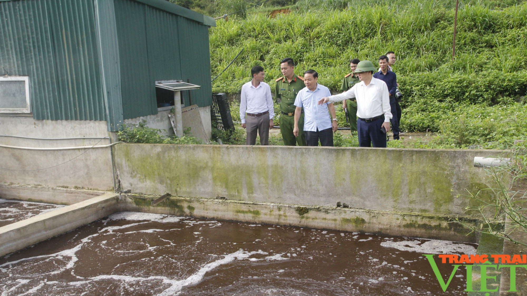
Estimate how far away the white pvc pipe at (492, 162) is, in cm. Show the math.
Endpoints: (473, 161), (509, 162)
Actual size ~ 38.2 cm
Size in pixels = sqrt((509 - 473)**2 + (162 - 161)**2) = 36 px
Focal length ~ 360 px
Distance = focal length * actual size / size in pixels = 360 * 38.2 / 36 = 382.0 cm
